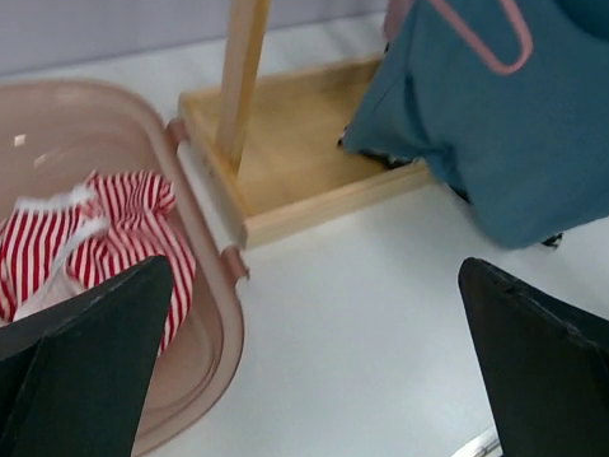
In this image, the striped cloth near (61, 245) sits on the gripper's left.
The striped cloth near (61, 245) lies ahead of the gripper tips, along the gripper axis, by 7.4in.
